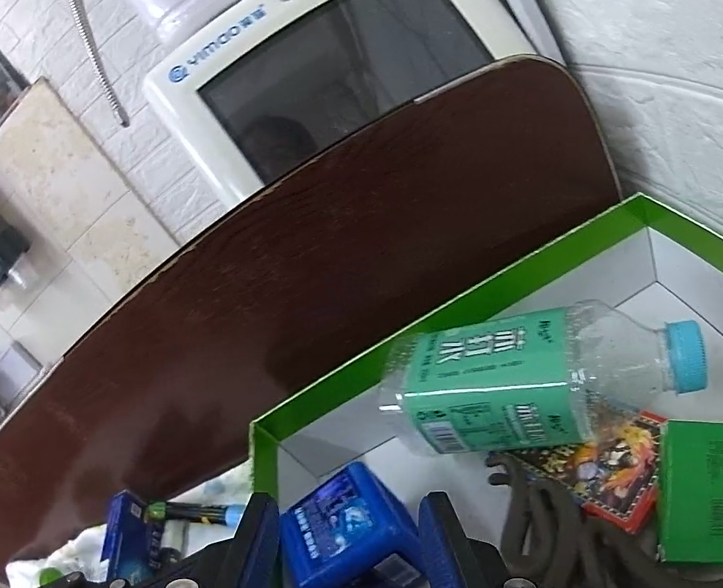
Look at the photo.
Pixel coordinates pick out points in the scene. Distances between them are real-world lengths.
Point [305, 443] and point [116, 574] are 184 mm apart.
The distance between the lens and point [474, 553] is 82 mm.
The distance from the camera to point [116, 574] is 249 mm.
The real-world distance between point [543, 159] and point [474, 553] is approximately 212 mm.
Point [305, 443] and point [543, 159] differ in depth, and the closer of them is point [543, 159].
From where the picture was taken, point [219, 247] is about 240 mm away.
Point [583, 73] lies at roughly 242 mm from the camera.
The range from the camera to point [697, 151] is 177 mm.
